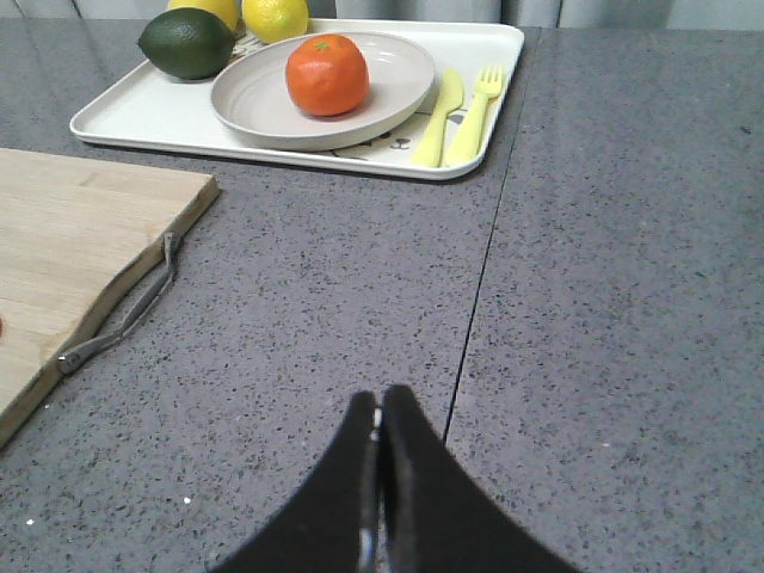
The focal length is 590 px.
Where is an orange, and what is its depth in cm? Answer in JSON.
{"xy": [327, 72], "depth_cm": 48.0}
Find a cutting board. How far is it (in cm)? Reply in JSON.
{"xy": [86, 223], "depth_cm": 41.7}
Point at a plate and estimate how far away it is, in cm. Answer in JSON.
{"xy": [253, 104], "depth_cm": 55.4}
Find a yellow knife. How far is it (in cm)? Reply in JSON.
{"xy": [427, 152], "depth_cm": 46.2}
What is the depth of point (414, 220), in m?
0.414
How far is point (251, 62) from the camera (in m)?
0.572
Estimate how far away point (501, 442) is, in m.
0.285
